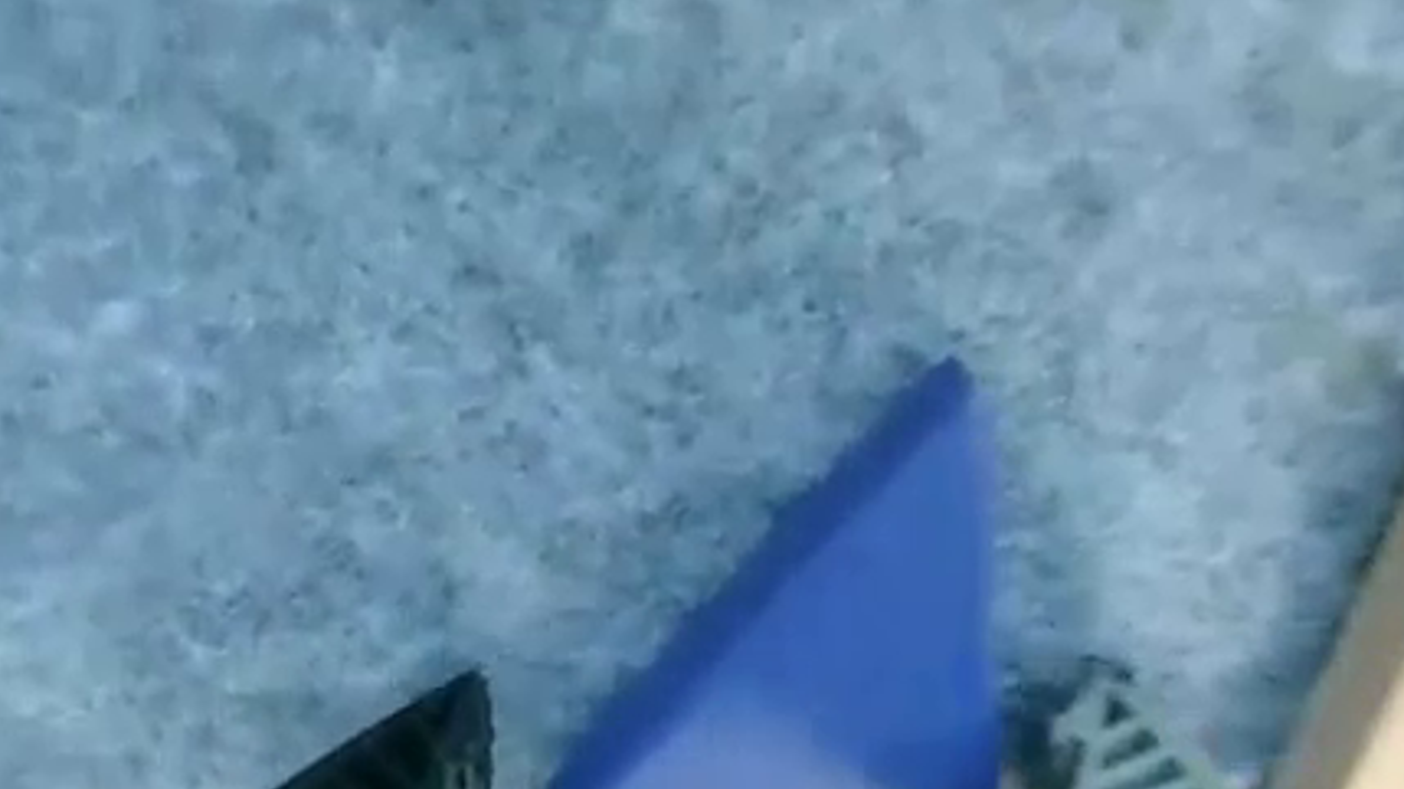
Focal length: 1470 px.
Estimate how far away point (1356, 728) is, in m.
0.111
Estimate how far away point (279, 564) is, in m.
0.113
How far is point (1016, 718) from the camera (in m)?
0.118
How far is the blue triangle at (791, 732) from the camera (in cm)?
11.1
